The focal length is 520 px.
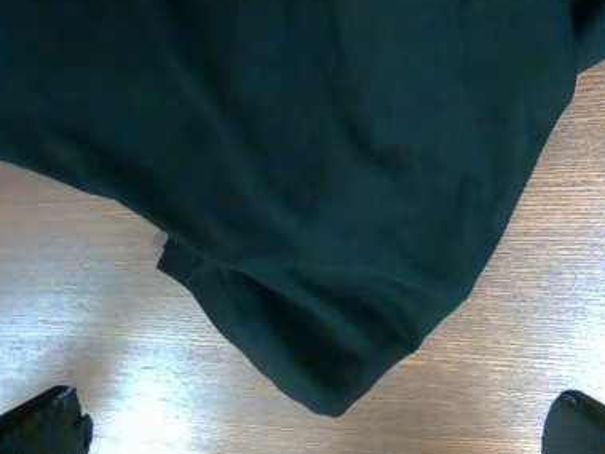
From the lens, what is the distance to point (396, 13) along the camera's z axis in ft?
0.824

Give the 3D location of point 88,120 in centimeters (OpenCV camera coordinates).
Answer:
(-13.3, -6.6, 32.6)

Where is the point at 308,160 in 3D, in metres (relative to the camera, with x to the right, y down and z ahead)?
(0.004, -0.037, 0.286)

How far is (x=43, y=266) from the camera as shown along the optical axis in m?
0.394

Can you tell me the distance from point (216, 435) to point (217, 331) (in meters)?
0.083

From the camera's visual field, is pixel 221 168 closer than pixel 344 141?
No

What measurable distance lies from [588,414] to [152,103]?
11.26 inches

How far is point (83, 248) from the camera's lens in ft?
1.241

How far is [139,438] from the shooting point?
1.318 ft

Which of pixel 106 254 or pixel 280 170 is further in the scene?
pixel 106 254

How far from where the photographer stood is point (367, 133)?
27.2 cm

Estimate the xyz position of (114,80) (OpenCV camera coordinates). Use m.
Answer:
(-0.113, -0.088, 0.314)

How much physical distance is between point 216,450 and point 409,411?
150 mm

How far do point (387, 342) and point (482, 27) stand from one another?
7.00 inches

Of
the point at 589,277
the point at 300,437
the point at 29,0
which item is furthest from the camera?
the point at 300,437

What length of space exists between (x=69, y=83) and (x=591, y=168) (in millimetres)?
306

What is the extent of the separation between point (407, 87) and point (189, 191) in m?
0.143

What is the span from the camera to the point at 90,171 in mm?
332

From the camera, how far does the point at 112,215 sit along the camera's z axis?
0.363m

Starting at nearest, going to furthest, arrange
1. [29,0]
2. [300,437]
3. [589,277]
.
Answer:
[589,277] < [29,0] < [300,437]

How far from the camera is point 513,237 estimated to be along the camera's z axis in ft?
0.925

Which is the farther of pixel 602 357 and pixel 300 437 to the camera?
pixel 300 437

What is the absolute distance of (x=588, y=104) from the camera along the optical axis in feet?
0.843
